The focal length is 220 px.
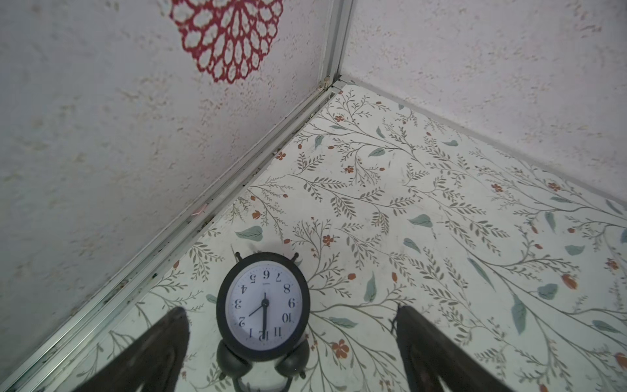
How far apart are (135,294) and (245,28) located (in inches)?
12.82

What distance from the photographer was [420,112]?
418mm

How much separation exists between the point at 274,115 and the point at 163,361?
1.302ft

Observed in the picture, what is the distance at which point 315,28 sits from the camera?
39.7cm

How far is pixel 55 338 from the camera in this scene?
23.9cm

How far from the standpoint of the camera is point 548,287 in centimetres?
25.8

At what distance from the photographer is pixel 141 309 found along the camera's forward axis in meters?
0.229

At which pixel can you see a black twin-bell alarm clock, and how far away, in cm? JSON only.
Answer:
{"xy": [263, 305], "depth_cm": 20.7}

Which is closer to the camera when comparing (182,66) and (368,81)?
(182,66)

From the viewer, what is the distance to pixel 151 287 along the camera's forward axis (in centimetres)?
23.9

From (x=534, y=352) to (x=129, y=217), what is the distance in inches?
18.26

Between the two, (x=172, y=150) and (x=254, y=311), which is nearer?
(x=254, y=311)

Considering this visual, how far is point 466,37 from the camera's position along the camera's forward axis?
34.4cm

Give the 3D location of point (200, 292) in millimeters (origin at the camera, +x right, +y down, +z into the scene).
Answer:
(-102, 100, 240)

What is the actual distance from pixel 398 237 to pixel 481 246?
4.19 inches

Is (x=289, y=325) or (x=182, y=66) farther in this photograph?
(x=182, y=66)

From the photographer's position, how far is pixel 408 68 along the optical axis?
0.416 m

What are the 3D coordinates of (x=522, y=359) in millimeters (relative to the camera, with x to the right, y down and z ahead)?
(230, 155, 221)
